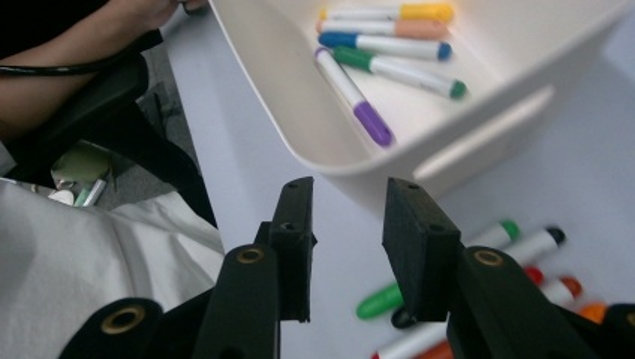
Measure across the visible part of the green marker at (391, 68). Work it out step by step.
Physical size ≈ 13.0 cm
Edge pixels: (335, 51), (465, 92)
Apparent size = sqrt((465 - 335)^2 + (92 - 51)^2) = 136 px
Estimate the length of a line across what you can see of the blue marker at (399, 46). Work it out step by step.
Physical size ≈ 13.0 cm
Edge pixels: (319, 37), (450, 52)
Apparent size = sqrt((450 - 319)^2 + (52 - 37)^2) = 132 px
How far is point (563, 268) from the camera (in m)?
0.227
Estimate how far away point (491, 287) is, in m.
0.060
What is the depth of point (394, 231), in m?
0.095
